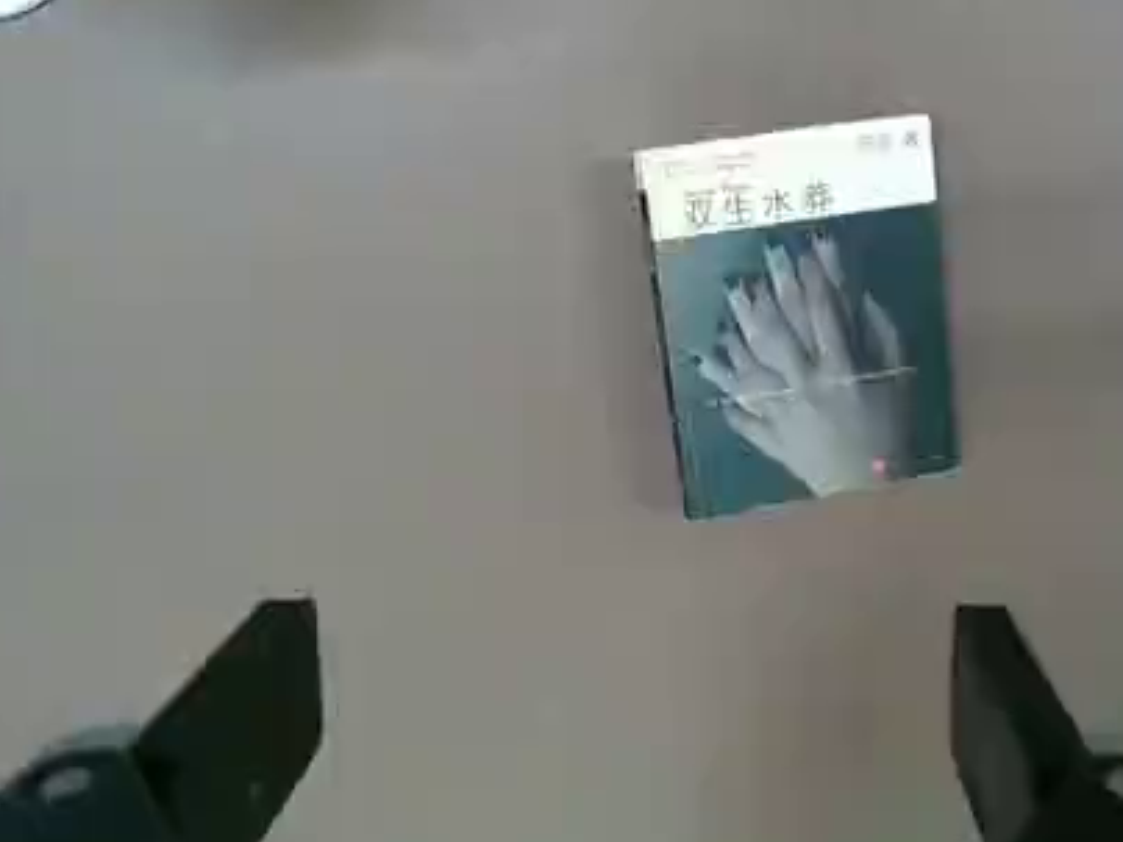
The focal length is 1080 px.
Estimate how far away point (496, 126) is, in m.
0.62
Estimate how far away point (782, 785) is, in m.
0.68
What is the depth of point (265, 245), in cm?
63.3
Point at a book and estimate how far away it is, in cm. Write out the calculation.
Pixel: (796, 240)
Edge pixels: (780, 130), (829, 494)
Span in the image = sqrt((829 - 780)^2 + (494 - 130)^2) = 367 px
Actual span: about 20.9 cm
Distance from the camera = focal length * actual span / span in the image = 1080 * 20.9 / 367 = 61.5 cm
